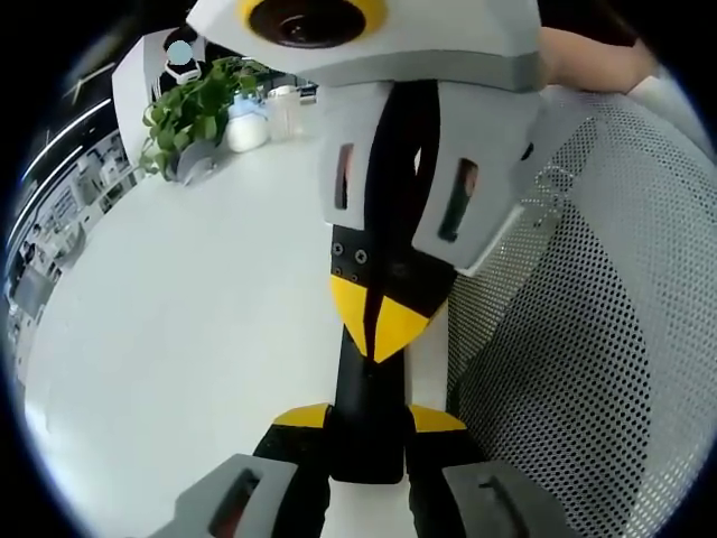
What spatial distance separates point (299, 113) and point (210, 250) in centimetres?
45.8

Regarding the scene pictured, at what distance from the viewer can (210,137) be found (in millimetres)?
407

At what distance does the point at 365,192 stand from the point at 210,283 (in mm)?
203

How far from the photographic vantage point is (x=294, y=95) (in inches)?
16.71

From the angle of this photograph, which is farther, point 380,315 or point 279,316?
point 279,316

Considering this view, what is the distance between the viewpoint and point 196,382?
139 millimetres

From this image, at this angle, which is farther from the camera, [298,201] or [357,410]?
[298,201]

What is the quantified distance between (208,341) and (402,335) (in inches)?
6.39

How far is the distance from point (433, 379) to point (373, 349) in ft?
0.16

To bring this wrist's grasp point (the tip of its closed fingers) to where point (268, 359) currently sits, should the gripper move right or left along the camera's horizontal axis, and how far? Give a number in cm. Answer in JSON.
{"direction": "left", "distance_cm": 7.2}

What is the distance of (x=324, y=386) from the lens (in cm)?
14.8

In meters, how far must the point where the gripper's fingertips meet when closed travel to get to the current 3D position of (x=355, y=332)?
0.02

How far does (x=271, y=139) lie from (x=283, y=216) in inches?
16.61

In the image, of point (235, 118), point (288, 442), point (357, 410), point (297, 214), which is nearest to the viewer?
point (288, 442)

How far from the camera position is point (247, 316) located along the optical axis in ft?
0.59

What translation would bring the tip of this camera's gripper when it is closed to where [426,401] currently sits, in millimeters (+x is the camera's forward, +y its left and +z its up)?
(11, -40, -27)

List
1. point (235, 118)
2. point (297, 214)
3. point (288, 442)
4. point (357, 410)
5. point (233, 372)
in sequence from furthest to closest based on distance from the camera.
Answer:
1. point (235, 118)
2. point (297, 214)
3. point (233, 372)
4. point (357, 410)
5. point (288, 442)

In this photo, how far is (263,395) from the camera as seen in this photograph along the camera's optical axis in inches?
5.52

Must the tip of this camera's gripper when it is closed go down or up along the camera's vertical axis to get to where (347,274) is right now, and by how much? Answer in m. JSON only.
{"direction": "up", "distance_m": 0.054}

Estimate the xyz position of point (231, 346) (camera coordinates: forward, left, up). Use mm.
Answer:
(162, 110, -53)

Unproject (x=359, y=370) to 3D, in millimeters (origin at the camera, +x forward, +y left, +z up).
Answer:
(130, 6, -51)

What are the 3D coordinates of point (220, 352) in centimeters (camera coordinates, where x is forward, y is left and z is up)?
(15.8, 12.0, -5.7)

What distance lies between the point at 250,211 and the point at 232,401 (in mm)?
242

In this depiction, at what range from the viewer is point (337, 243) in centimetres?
10.8

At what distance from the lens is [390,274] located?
0.333 feet

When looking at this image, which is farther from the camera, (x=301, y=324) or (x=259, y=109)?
(x=259, y=109)

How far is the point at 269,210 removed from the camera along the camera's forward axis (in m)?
0.28
